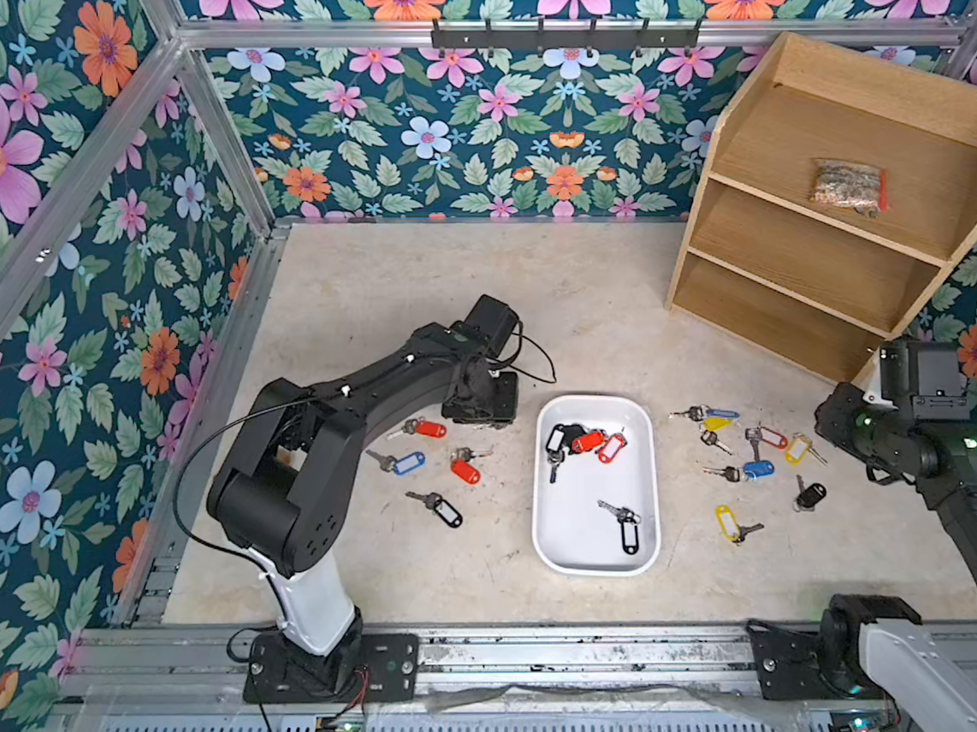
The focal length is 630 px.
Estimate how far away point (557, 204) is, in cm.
123.7
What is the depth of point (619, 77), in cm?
103.1
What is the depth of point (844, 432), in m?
0.690
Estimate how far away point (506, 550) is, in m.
0.843
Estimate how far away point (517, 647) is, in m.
0.776
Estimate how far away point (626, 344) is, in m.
1.051
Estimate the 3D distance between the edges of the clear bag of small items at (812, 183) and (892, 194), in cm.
9.7
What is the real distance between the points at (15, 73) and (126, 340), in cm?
36.7
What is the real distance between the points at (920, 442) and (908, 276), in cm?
47.2
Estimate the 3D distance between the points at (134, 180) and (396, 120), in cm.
40.9
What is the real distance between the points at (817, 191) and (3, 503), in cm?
101.0
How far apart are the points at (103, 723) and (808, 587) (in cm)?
86.6
